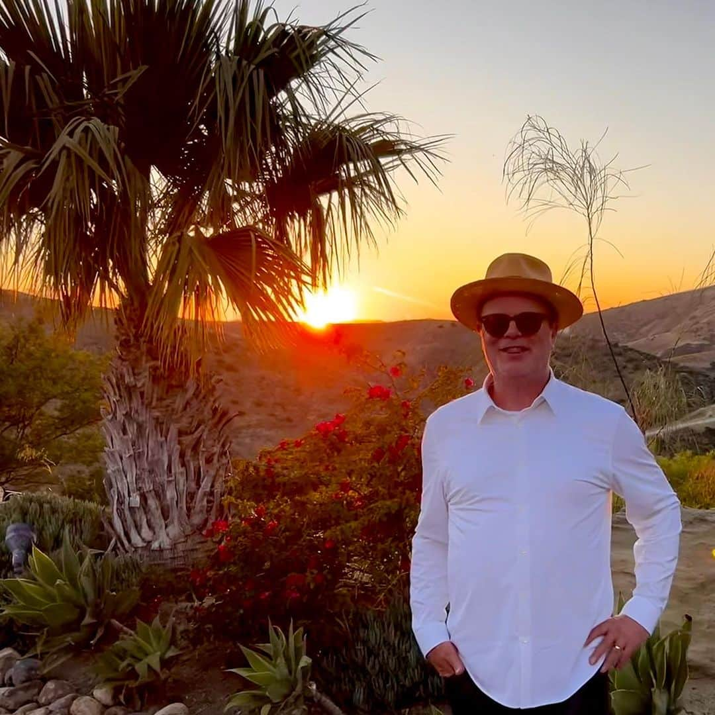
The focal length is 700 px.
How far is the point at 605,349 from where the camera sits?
66.0 feet

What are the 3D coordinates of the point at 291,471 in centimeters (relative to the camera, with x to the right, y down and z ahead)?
(-49, 85, 525)

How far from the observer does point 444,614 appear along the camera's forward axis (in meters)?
2.19

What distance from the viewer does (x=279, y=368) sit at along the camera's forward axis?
49.2 meters

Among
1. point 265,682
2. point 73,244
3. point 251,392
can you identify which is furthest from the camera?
point 251,392

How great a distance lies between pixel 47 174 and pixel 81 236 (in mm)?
518

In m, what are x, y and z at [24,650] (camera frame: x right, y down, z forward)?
(-2.61, 2.30, 5.50)

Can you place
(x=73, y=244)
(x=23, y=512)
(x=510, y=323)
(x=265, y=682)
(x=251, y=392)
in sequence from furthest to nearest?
(x=251, y=392) > (x=23, y=512) > (x=73, y=244) > (x=265, y=682) > (x=510, y=323)

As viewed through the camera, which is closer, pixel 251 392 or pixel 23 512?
pixel 23 512

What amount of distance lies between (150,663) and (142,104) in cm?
400

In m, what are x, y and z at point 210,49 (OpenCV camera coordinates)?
(-1.14, -2.39, 5.45)

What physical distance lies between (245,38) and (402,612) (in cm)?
437

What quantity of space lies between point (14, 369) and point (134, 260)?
35.7ft

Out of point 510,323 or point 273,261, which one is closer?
point 510,323

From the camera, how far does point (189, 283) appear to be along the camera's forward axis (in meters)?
4.95

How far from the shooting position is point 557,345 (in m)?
13.2

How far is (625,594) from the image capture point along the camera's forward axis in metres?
5.21

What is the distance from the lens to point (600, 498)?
195 cm

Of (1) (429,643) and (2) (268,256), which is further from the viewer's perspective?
(2) (268,256)

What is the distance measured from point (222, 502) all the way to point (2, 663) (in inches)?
76.0

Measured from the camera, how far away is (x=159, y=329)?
560 cm

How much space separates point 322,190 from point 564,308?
13.7 ft

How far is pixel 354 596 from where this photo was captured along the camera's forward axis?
5.26m
